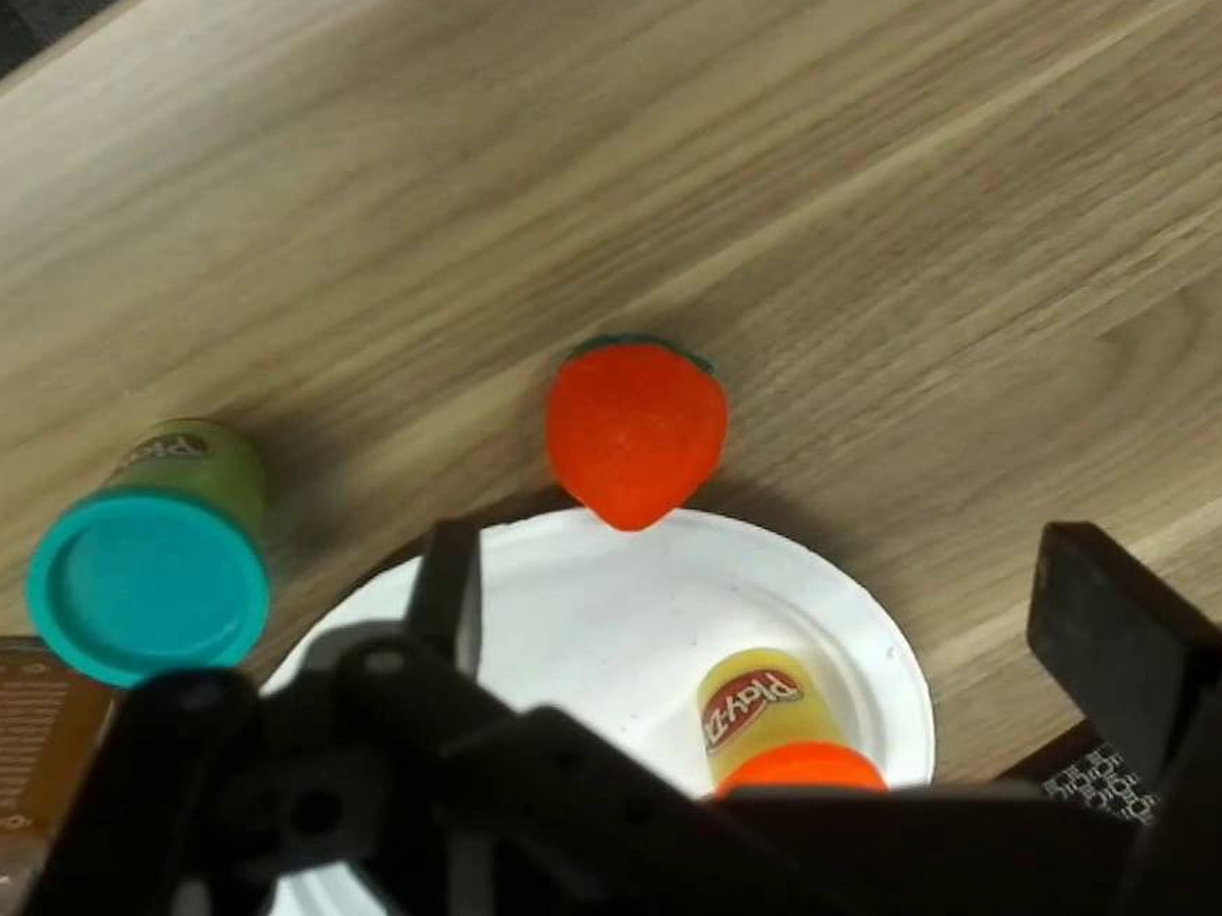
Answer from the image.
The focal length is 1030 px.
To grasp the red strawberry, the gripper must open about 5 centimetres.
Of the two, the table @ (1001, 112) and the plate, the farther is the plate.
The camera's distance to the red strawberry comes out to 24 centimetres.
